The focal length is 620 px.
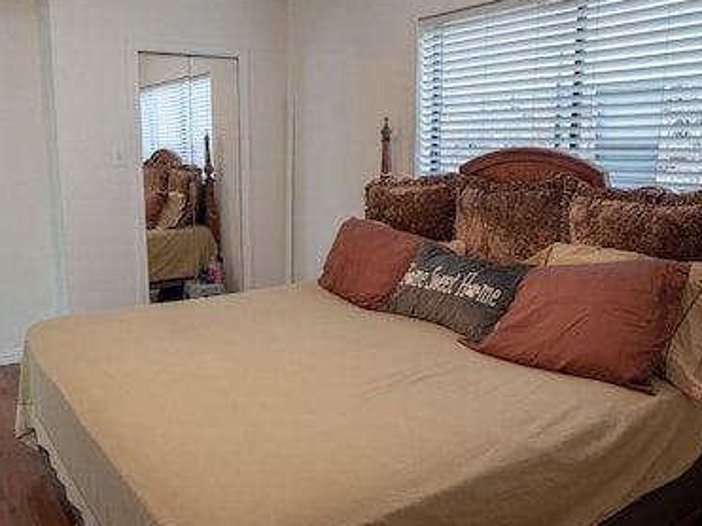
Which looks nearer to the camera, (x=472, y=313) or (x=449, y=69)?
(x=472, y=313)

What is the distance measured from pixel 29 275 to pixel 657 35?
375cm

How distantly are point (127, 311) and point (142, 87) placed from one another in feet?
6.03

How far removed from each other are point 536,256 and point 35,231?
3157 millimetres

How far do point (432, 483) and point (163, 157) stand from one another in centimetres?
328

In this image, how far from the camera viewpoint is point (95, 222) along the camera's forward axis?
3.81 meters

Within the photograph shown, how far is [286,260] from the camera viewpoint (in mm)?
4697

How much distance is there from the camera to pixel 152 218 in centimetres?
407

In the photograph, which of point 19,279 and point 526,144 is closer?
point 526,144

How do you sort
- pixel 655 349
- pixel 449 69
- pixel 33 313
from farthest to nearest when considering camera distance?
pixel 33 313 → pixel 449 69 → pixel 655 349

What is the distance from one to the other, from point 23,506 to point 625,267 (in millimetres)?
2397

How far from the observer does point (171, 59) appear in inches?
158

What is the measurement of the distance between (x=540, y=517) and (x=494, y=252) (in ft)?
4.67

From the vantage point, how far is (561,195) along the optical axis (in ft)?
8.67

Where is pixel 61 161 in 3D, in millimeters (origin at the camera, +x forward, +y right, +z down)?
(3639, -1775, -621)

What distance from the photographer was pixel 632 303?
2030 mm

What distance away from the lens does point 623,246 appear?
92.0 inches

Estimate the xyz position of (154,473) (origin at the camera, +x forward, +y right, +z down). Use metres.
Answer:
(1.36, -0.45, 0.48)

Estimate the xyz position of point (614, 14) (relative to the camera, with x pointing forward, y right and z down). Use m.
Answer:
(2.67, 1.06, -1.01)

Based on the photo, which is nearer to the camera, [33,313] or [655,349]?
[655,349]

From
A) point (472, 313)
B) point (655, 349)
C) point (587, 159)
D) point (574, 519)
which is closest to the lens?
point (574, 519)

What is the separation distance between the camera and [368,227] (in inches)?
123

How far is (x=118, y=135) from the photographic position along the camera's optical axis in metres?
3.83
